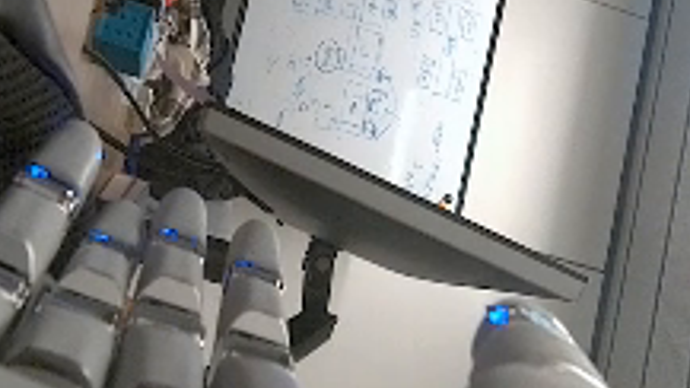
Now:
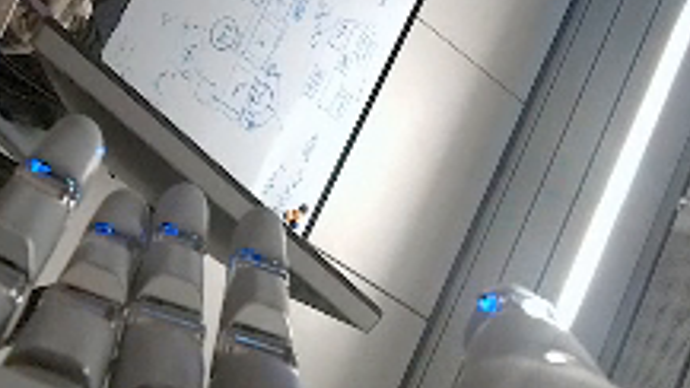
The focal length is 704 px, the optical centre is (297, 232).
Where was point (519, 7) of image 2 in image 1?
out of view
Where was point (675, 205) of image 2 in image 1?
out of view
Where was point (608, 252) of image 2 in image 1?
out of view
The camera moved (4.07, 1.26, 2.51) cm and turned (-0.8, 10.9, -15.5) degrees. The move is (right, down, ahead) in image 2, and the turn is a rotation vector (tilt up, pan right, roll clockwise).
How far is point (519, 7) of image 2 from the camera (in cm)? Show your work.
In image 1: out of view, so can't triangulate
Estimated depth ≈ 282.0 cm
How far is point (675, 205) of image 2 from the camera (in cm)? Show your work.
In image 1: out of view, so can't triangulate
Estimated depth ≈ 192.2 cm
